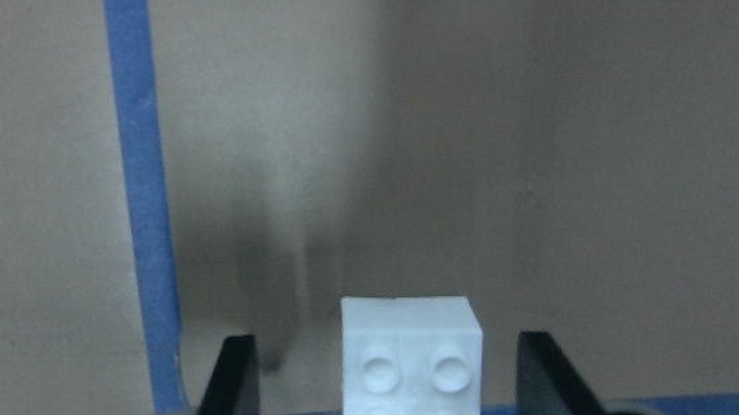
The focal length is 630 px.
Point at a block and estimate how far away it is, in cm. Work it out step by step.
Position in the image: (412, 352)
Edges: (343, 377), (479, 377)
Size in the image = 479 - 343 = 136 px
Physical size ≈ 3.2 cm
Distance = focal length · physical size / size in the image = 630 · 3.2 / 136 = 14.8 cm
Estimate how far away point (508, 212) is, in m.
0.16
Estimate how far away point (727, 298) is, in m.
0.16
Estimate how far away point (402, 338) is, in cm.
14.5
